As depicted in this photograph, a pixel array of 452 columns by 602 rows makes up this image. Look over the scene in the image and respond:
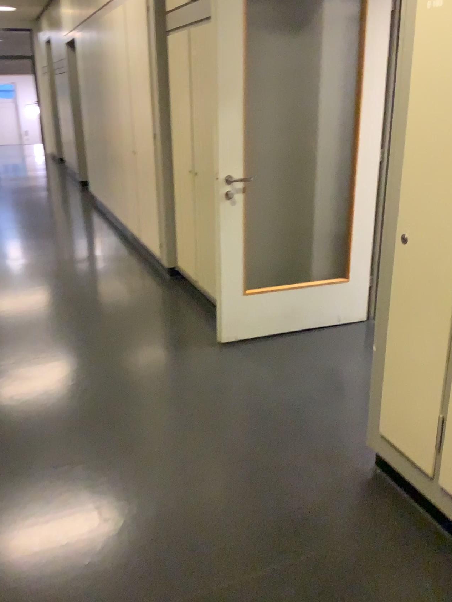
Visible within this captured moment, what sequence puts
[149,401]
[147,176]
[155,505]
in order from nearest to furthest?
1. [155,505]
2. [149,401]
3. [147,176]

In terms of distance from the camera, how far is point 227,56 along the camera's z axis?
9.36 feet

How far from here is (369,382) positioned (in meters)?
2.39

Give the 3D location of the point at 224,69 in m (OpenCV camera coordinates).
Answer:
(-0.01, -1.19, 2.87)

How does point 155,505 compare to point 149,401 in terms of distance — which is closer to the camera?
point 155,505

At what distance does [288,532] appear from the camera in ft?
6.52

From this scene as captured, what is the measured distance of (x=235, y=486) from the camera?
7.25 ft

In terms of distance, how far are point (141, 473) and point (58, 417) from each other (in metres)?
0.62

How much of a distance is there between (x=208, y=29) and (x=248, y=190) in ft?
3.16

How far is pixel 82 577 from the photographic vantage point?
1822 millimetres

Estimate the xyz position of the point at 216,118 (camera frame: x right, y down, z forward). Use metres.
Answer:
(-0.05, -0.97, 2.98)

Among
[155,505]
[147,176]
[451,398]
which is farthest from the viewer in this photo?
[147,176]

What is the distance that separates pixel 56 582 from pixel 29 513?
36 cm

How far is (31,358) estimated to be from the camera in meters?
3.31

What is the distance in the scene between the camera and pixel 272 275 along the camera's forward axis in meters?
3.74

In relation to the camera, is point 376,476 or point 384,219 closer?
point 384,219

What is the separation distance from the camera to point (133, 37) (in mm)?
4612

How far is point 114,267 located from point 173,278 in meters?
0.75

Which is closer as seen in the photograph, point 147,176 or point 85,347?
point 85,347

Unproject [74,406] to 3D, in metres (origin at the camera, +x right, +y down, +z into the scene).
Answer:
(-0.74, 0.52, 2.79)

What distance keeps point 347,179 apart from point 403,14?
5.39ft

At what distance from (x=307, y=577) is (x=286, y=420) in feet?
2.96

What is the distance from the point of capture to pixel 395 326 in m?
2.00
